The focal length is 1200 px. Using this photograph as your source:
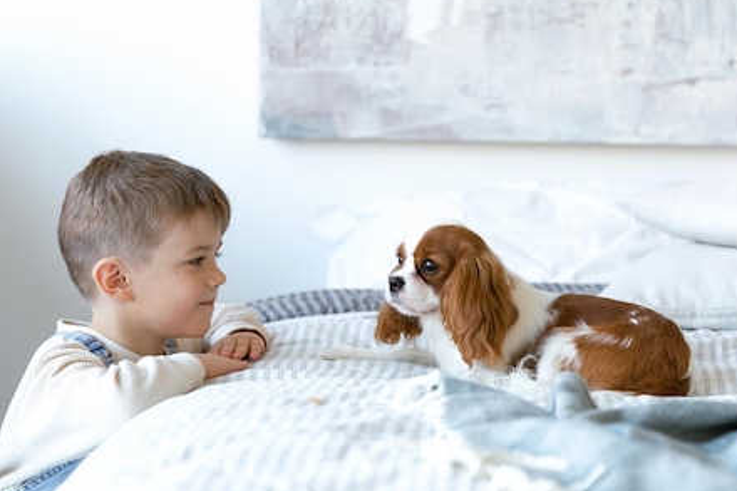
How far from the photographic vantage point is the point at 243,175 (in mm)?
2715

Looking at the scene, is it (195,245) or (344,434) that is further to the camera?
(195,245)

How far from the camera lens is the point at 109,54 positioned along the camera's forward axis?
2724 millimetres

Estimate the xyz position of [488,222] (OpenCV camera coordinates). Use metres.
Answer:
(0.23, -0.05, 2.33)

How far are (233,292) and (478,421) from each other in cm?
187

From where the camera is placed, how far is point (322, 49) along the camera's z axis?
104 inches

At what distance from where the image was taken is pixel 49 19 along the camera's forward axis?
2734mm

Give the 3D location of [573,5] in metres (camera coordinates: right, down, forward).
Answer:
(0.44, -0.52, 2.57)

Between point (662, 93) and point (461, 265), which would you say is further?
point (662, 93)

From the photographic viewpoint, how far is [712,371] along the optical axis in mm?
1568

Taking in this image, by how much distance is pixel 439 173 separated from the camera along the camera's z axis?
8.77 feet

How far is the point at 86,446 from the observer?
49.8 inches

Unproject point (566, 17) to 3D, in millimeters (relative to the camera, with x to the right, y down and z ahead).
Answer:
(428, -491, 2571)

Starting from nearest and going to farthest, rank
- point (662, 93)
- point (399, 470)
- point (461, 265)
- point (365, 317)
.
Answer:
point (399, 470) < point (461, 265) < point (365, 317) < point (662, 93)

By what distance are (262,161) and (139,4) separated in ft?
1.49

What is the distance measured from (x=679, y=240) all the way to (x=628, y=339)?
0.79 metres

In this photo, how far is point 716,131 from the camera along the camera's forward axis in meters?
2.55

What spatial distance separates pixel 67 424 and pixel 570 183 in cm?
147

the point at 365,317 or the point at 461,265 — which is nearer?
the point at 461,265

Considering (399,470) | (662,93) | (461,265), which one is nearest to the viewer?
(399,470)

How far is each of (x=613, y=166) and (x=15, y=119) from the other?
137cm

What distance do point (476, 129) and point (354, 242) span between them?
0.42 m

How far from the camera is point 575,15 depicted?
8.43 ft
